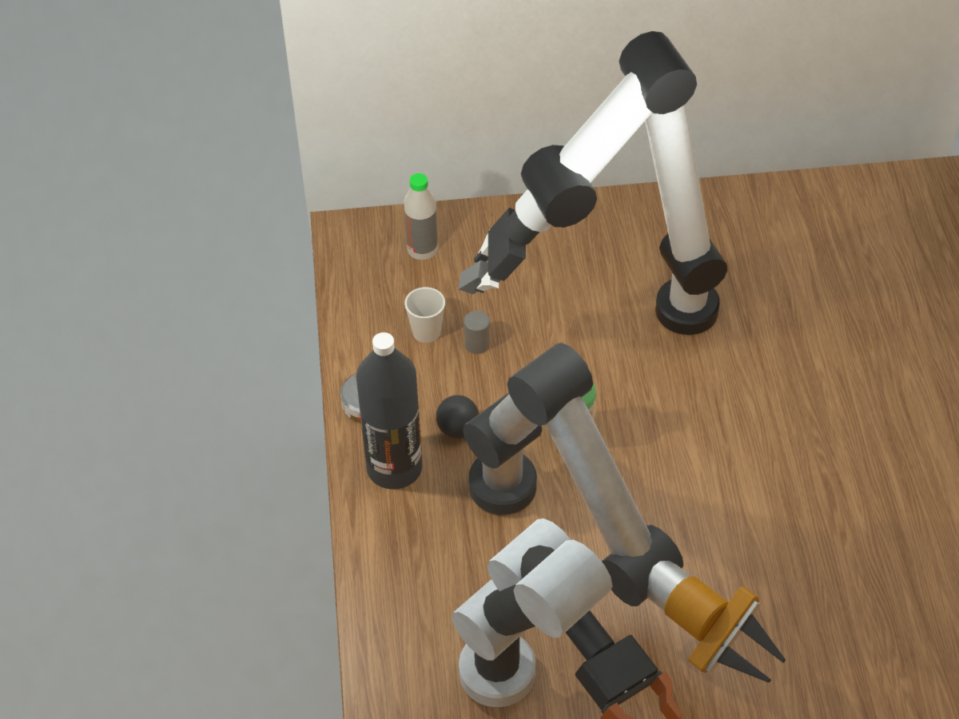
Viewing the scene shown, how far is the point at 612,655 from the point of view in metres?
2.227

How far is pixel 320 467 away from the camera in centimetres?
378.5

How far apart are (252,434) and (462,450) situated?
1.176m

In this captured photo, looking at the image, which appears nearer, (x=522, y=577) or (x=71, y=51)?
(x=522, y=577)

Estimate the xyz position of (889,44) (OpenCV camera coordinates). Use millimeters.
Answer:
(718, -552, 3074)

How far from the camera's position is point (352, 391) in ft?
9.173

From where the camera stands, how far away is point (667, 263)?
2.836 meters

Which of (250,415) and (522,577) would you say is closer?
(522,577)

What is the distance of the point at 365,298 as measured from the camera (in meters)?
2.964

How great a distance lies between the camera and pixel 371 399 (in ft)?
8.361

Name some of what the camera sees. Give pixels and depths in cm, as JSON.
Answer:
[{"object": "block", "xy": [472, 276], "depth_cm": 263.3}, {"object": "bottle", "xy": [389, 415], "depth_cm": 257.1}]

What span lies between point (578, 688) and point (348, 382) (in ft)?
2.081

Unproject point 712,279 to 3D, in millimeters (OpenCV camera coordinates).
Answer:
(374, -129, 2817)

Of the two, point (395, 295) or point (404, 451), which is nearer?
point (404, 451)

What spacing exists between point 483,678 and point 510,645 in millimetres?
99

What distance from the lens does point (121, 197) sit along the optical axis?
4.294 m

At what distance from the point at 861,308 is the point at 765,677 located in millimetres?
820

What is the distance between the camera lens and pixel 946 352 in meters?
2.874
